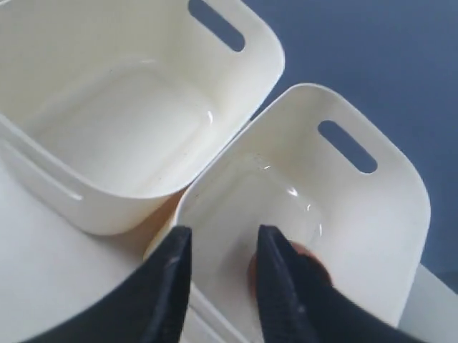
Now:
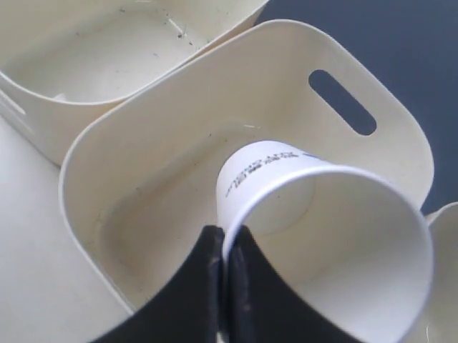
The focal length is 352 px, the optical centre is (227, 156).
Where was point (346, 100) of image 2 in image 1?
[225, 26]
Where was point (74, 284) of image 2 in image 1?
out of view
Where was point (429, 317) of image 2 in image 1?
[310, 202]
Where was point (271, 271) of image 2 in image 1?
on the gripper
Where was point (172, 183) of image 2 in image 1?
[78, 108]
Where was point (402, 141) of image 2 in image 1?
[265, 47]
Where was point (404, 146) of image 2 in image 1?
[267, 50]
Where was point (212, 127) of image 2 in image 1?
[113, 60]
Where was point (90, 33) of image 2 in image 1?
out of view
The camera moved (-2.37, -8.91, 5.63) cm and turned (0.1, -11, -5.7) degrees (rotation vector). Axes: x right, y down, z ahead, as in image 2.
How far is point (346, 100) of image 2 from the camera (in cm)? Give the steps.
Same point in image 1: (225, 26)
Lens distortion: small
Without the rotation = (225, 26) rotated by (-0.1, 11, 5.7) degrees = (307, 28)
Disparity in y = 28 − 100 = -72 px
Pixels from centre = 28 − 156 = -128 px
Depth = (focal length × move down − pixels from centre × move ahead) ÷ disparity = (352 × (-8.91) − (-128) × 5.63) ÷ (-72) = (-3136.32 − (-720.64)) ÷ (-72) = -2415.68 ÷ (-72) = 33.6 cm
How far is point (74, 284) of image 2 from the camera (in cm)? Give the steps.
Same point in image 1: out of view, so can't triangulate
Depth by eye ≈ 28.9 cm
